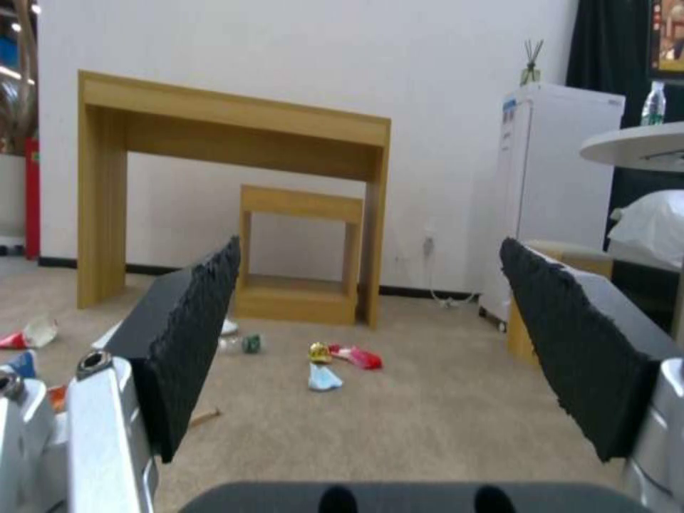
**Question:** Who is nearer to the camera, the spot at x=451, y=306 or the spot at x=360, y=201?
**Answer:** The spot at x=360, y=201.

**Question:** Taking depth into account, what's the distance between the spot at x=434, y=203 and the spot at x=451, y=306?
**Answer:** 0.53 m.

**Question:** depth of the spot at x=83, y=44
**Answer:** 1.94 m.

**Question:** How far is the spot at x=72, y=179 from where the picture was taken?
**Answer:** 1.99 m.

